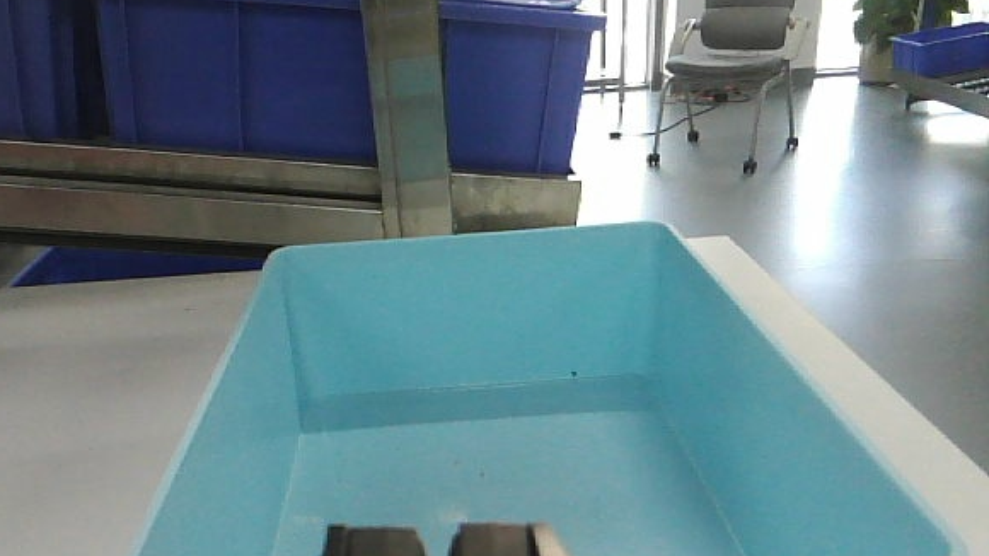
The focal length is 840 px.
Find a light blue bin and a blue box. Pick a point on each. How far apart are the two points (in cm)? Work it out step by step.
Light blue bin: pixel (611, 382), depth ≈ 54.1 cm
Blue box: pixel (217, 65), depth ≈ 77.5 cm
Difference in the image plane ≈ 42.1 cm
Depth difference = 77.5 - 54.1 = 23.4 cm
Straight-line distance = √(difference in the image plane² + depth difference²) = √(42.1² + 23.4²) = 48.2 cm
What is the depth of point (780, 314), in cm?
61.4
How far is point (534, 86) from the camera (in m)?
0.797
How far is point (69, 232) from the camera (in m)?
0.802
